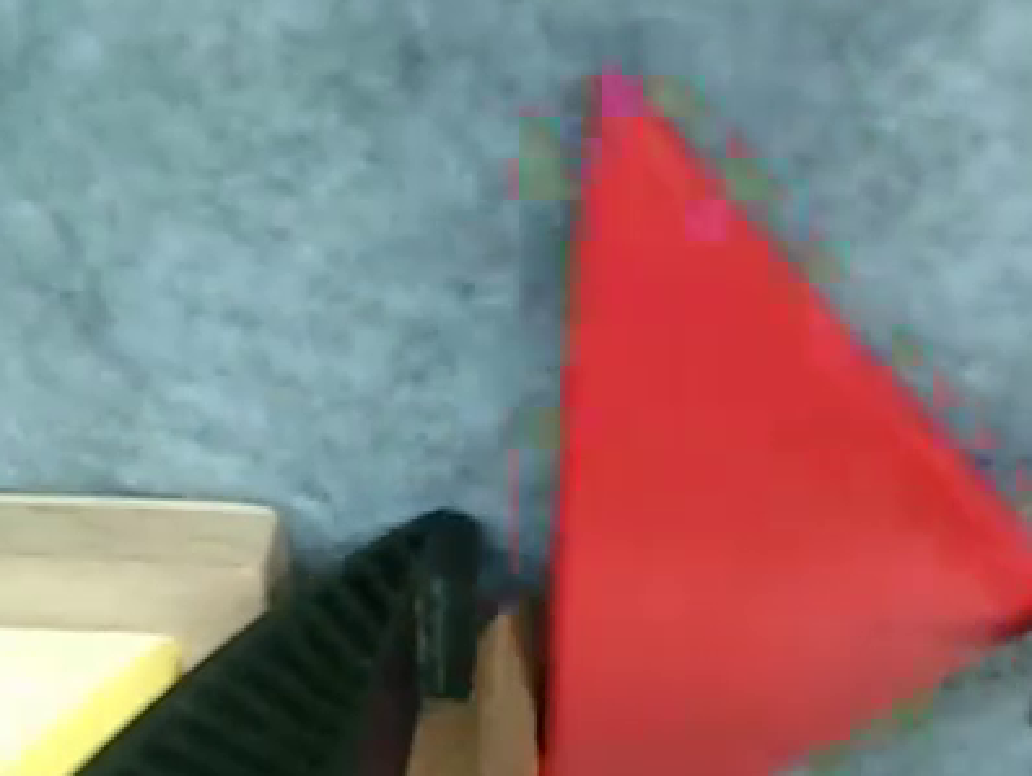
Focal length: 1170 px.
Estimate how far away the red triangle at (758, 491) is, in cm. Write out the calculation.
Physical size ≈ 4.0 cm
Edge pixels: (561, 479), (1006, 507)
Size in the image = √((1006 - 561)² + (507 - 479)²) = 446 px
Distance = focal length × physical size / size in the image = 1170 × 4.0 / 446 = 10.5 cm
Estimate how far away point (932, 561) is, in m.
0.105
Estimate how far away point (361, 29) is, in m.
0.085
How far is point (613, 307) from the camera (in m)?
0.093
